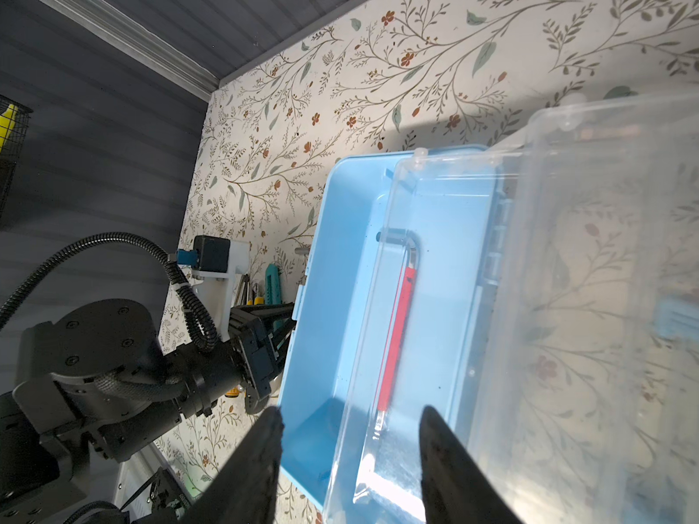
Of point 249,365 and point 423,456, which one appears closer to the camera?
point 423,456

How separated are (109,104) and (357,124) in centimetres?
55.3

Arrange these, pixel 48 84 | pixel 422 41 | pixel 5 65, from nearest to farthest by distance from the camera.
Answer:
pixel 422 41
pixel 5 65
pixel 48 84

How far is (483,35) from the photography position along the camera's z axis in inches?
11.00

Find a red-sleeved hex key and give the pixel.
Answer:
(396,335)

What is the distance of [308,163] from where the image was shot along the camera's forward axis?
417 millimetres

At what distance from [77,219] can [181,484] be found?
49.3cm

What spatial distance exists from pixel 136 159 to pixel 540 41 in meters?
0.728

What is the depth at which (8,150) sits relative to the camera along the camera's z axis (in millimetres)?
394

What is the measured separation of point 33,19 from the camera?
0.498 metres

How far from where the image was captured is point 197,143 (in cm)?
72.0

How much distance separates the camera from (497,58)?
267mm

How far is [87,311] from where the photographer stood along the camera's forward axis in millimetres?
203

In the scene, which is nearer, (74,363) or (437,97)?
(74,363)

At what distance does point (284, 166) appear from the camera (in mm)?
453

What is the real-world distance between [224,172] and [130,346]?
45.1 centimetres

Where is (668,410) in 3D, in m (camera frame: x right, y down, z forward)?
(0.185, 0.080, 0.172)

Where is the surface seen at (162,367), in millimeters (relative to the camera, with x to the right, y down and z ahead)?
(-142, 74, 225)
